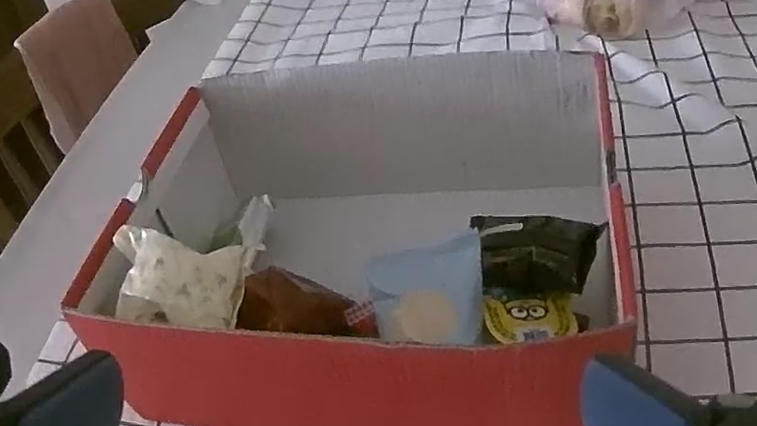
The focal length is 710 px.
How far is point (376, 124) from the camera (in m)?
0.487
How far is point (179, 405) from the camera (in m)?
0.386
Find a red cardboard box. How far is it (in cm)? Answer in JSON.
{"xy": [372, 157], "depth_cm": 50.6}
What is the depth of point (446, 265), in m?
0.357
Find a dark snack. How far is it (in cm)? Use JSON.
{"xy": [537, 256], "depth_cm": 34.7}
